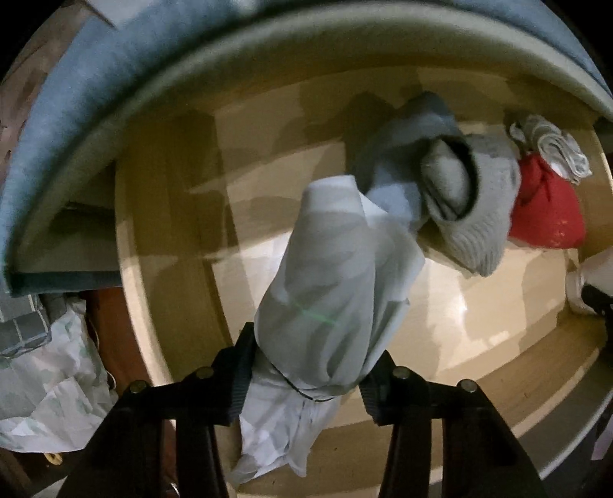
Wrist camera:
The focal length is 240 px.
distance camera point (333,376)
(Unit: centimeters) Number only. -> 7.9
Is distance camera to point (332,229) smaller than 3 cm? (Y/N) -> N
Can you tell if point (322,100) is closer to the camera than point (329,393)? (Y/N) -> N
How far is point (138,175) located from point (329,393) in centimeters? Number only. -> 14.9
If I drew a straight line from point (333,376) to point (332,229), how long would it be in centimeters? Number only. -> 5.4
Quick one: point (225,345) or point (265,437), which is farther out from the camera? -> point (225,345)
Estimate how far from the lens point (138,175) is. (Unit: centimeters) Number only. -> 10.5
